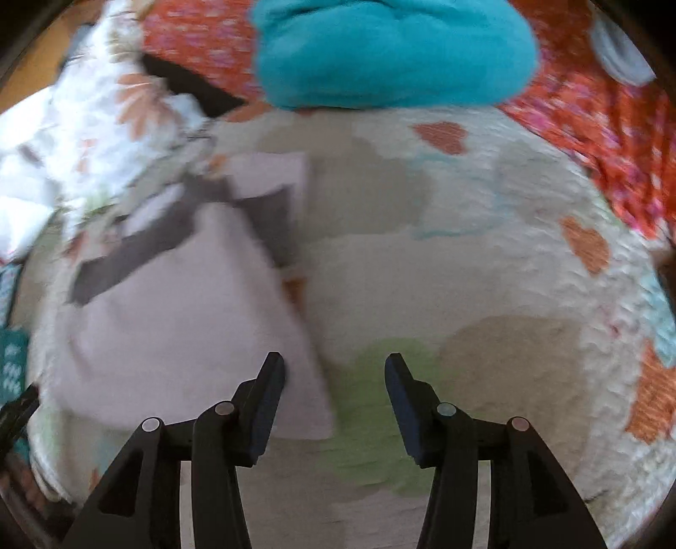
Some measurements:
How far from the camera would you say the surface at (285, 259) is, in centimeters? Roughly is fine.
18 centimeters
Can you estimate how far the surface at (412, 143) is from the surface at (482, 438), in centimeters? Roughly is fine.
22 centimeters
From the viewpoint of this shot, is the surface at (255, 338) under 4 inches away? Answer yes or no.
No
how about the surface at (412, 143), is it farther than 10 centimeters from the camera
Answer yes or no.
Yes
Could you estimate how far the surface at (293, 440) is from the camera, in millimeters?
123 millimeters
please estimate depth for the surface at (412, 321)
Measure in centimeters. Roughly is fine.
14 centimeters
